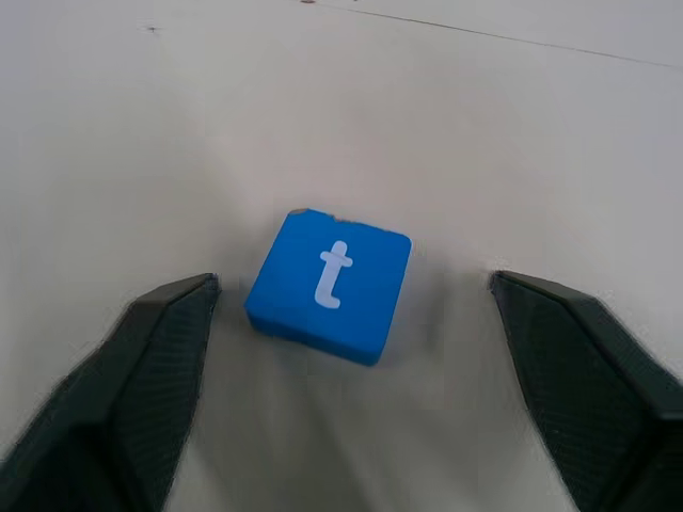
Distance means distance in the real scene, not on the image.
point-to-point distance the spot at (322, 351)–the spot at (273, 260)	23 millimeters
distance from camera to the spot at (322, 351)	91 millimeters
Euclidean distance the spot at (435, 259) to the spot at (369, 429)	46 millimeters
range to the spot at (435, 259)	111 millimeters
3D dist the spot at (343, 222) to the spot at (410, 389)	41 millimeters
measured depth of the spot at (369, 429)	89 millimeters
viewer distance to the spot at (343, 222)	102 millimeters
